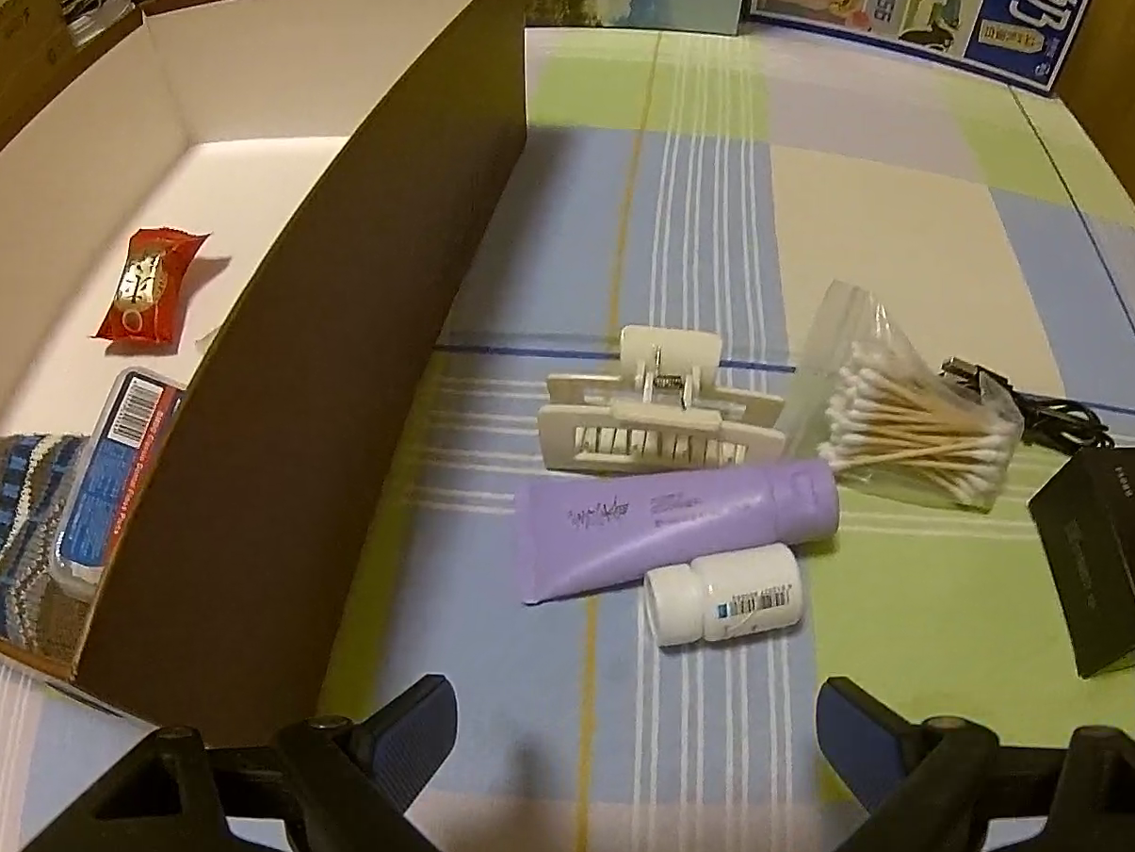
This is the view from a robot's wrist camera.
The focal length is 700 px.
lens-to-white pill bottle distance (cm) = 21
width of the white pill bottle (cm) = 3
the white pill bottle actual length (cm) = 5
